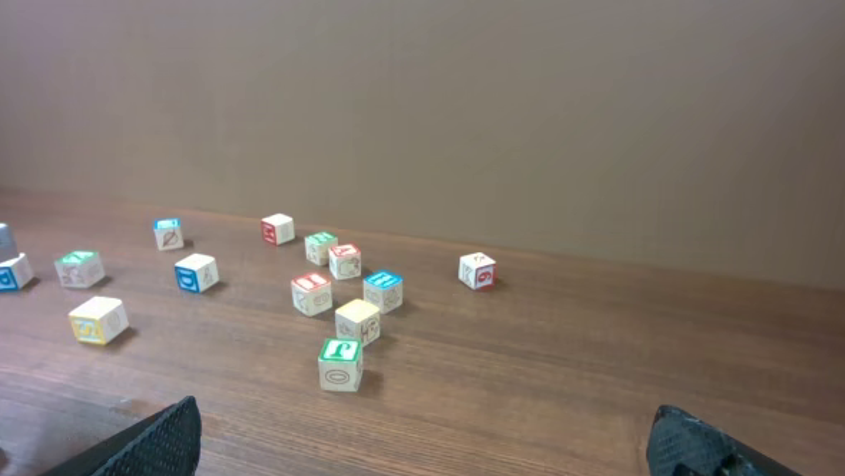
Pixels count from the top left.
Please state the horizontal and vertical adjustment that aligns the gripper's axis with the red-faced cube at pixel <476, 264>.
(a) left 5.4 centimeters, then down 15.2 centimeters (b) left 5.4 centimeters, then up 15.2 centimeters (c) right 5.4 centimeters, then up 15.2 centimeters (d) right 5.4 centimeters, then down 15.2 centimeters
(d)
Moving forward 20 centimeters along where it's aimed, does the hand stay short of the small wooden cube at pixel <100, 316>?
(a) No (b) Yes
(b)
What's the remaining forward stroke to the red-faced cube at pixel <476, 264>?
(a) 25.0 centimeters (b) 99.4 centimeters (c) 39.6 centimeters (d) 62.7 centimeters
(c)
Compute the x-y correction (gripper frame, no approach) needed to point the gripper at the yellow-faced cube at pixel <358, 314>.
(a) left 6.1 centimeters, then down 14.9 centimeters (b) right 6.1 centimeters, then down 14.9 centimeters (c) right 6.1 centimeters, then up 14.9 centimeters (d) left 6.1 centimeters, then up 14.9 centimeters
(a)
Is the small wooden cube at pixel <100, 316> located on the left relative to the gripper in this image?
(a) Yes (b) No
(a)
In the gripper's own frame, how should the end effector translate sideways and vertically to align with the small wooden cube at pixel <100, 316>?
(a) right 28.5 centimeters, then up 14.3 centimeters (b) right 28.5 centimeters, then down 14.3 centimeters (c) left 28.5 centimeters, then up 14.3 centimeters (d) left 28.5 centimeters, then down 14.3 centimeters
(d)
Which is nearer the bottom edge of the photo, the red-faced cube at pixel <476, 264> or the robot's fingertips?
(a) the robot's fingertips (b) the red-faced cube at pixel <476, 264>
(a)
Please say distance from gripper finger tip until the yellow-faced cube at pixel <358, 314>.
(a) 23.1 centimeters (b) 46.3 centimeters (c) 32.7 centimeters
(c)
